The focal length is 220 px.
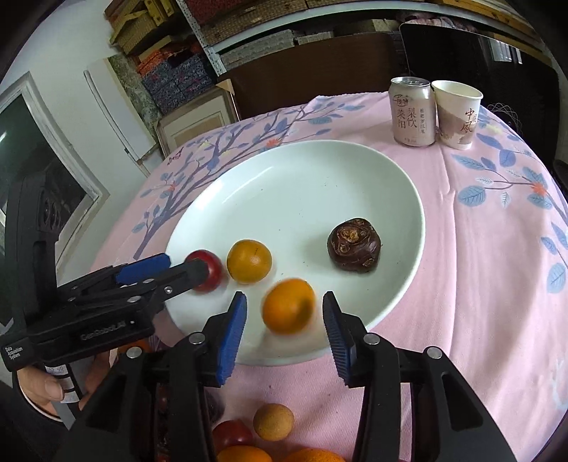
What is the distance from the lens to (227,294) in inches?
7.57

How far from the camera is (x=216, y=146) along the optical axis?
45.0cm

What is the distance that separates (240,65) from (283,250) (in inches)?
43.80

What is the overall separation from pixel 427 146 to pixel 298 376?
1.012ft

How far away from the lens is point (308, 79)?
812mm

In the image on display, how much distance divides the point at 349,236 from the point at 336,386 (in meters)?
0.110

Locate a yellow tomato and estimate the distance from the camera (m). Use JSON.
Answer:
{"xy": [249, 261], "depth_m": 0.169}

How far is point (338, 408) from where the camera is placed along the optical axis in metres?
0.113

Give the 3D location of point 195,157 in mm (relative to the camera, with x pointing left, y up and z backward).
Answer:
(209, 198, -453)

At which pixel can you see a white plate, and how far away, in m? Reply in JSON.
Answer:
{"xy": [320, 171], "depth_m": 0.250}

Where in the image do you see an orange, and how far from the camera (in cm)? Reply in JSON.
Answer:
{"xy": [288, 311], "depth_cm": 13.4}

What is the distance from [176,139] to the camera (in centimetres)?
116.4

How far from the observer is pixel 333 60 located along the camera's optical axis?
70.3cm

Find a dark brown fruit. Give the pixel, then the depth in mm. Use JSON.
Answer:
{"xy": [354, 245], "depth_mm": 155}

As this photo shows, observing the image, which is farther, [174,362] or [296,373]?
[296,373]

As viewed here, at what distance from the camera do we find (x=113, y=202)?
1019 mm

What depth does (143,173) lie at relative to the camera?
1196 mm

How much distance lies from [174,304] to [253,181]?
182mm

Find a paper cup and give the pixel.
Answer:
[457,114]

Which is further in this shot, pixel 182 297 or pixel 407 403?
pixel 182 297

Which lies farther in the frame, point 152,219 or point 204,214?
point 152,219

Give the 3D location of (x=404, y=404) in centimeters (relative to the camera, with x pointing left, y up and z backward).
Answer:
(-7.8, -10.6, -9.8)

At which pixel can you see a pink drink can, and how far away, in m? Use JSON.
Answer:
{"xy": [413, 112], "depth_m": 0.200}
